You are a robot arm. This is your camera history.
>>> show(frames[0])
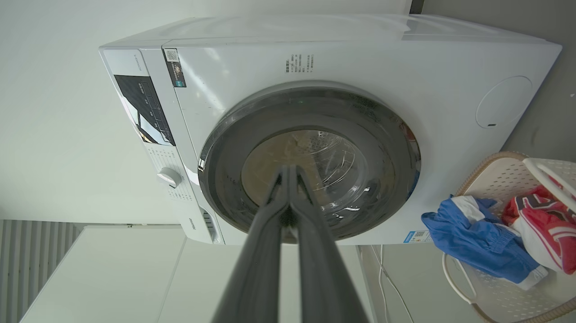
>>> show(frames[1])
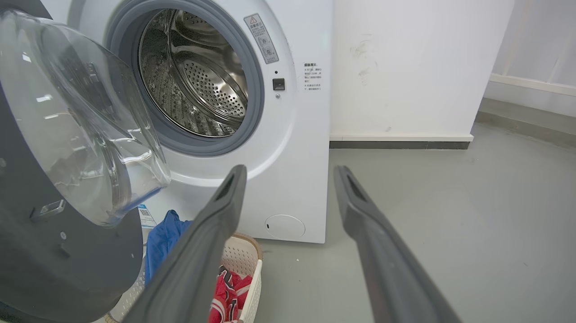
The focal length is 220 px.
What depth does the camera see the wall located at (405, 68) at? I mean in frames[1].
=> It's about 35.4 inches away.
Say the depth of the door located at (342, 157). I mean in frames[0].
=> Approximately 22.1 inches.
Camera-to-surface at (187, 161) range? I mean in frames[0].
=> Approximately 20.3 inches.
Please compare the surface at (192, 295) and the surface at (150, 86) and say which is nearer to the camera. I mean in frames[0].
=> The surface at (150, 86) is nearer the lens.
